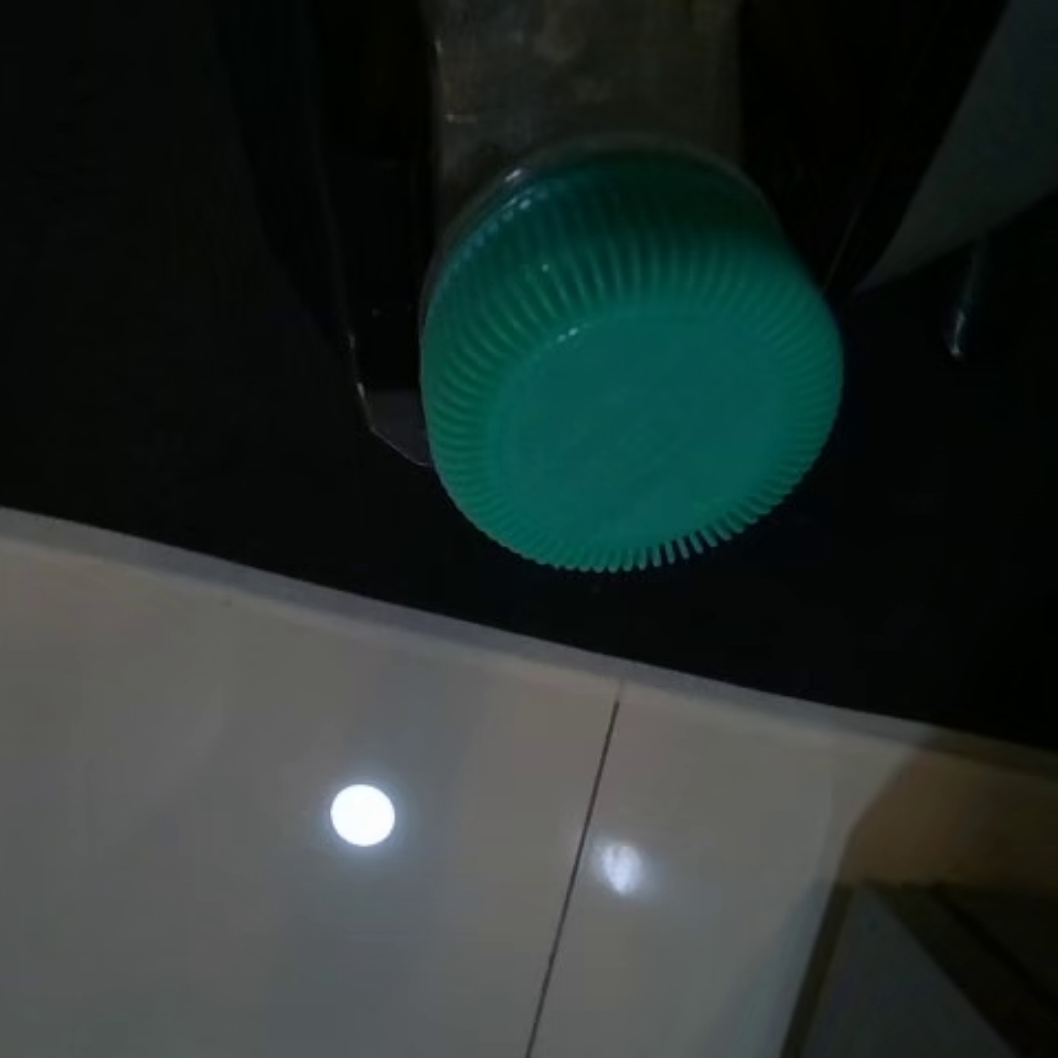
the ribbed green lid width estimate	3 cm.
